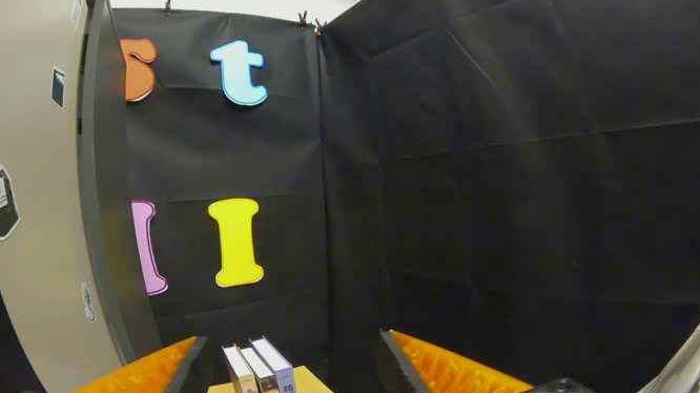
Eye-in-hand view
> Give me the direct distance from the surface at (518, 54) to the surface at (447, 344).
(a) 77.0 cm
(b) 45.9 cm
a
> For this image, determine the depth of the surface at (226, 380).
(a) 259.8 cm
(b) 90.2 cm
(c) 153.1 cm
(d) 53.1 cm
b
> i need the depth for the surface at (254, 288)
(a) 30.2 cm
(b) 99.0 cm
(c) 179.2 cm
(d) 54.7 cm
b
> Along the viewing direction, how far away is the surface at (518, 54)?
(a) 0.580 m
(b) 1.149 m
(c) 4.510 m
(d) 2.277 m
a
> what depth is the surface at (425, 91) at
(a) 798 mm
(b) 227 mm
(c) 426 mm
a
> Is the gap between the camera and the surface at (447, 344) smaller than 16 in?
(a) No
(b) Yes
a
